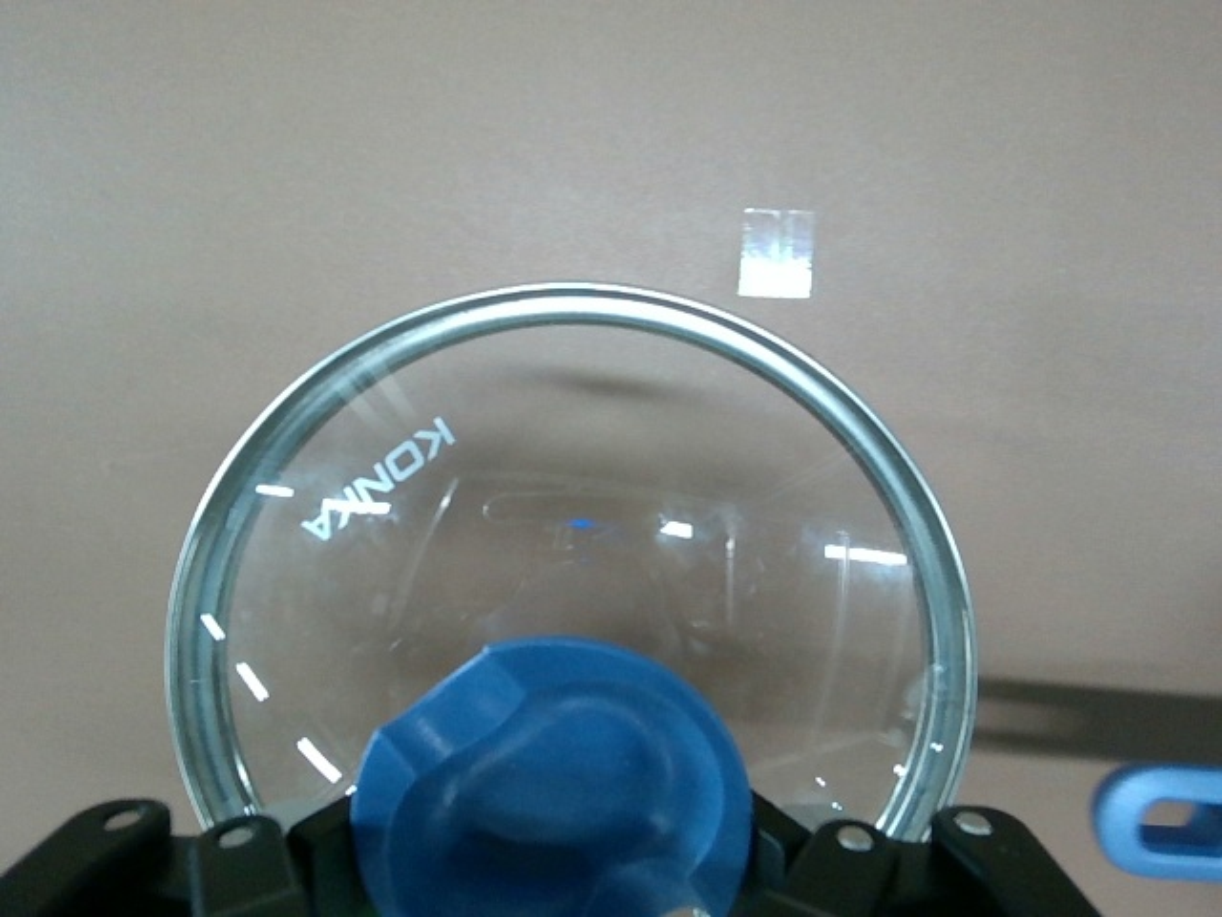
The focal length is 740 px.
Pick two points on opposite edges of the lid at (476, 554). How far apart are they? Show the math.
Real span ≈ 16.6 cm
Endpoints: (183, 549), (958, 564)
Span in pixels = sqrt((958 - 183)^2 + (564 - 549)^2) = 775 px
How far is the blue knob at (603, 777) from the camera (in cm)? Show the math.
Real span ≈ 5.8 cm
Endpoints: (359, 777), (745, 777)
Span in pixels = 745 - 359 = 386 px
Distance = focal length * real span / span in pixels = 740 * 5.8 / 386 = 11.1 cm
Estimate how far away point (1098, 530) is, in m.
0.272
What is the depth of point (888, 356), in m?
0.263
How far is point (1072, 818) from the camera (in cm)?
28.7
